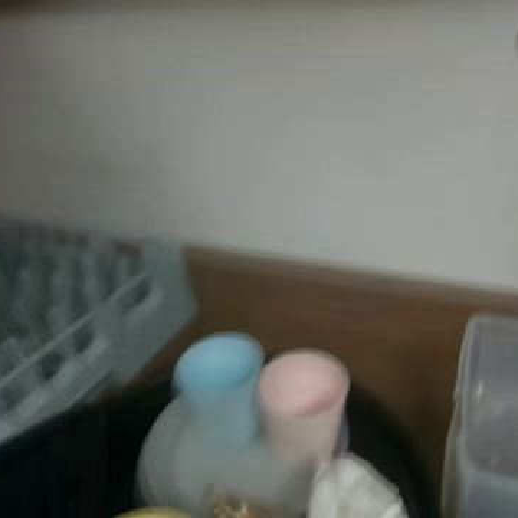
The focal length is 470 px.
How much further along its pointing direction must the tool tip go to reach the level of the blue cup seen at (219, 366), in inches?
11.8 in.
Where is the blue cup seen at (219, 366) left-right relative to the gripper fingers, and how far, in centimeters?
Left 10.6 cm.
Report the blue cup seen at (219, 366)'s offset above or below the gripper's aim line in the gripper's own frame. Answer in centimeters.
Down 21.6 cm.
